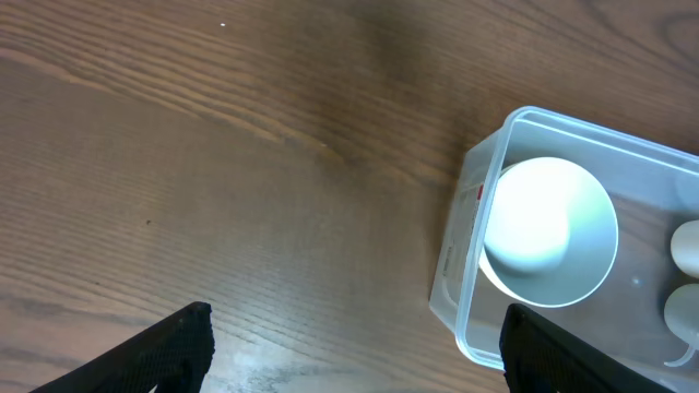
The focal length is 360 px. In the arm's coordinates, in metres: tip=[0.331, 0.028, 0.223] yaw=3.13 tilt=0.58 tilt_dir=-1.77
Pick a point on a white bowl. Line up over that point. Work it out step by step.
White bowl: at (552, 283)
Spot straight below the gripper: (319, 261)
Gap right in the picture ≈ 0.197 m
Gap up in the picture ≈ -0.016 m
Picture right, in the arm's axes = (cos(yaw), sin(yaw)) = (cos(3.13), sin(3.13)) = (-1.000, 0.012)
Picture up, in the arm's axes = (-sin(yaw), cos(yaw)) = (-0.012, -1.000)
Move = gap right * picture right + gap up * picture up = 0.197 * (-1.000, 0.012) + (-0.016) * (-0.012, -1.000) = (-0.197, 0.018) m
Goal = tip + move = (0.331, 0.028) + (-0.197, 0.018) = (0.134, 0.046) m
Distance to move = sqrt((-0.197)^2 + 0.018^2) = 0.198 m
Lined up already (within 0.02 m)? 0.198 >= 0.02, so no
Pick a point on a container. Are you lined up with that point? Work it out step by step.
Container: at (647, 174)
Spot straight below the gripper: (319, 261)
Gap right in the picture ≈ 0.274 m
Gap up in the picture ≈ 0.078 m
Picture right, in the arm's axes = (cos(yaw), sin(yaw)) = (cos(3.13), sin(3.13)) = (-1.000, 0.012)
Picture up, in the arm's axes = (-sin(yaw), cos(yaw)) = (-0.012, -1.000)
Move = gap right * picture right + gap up * picture up = 0.274 * (-1.000, 0.012) + 0.078 * (-0.012, -1.000) = (-0.275, -0.075) m
Goal = tip + move = (0.331, 0.028) + (-0.275, -0.075) = (0.056, -0.047) m
Distance to move = sqrt((-0.275)^2 + (-0.075)^2) = 0.285 m
Lined up (within 0.02 m)? 0.285 >= 0.02, so no
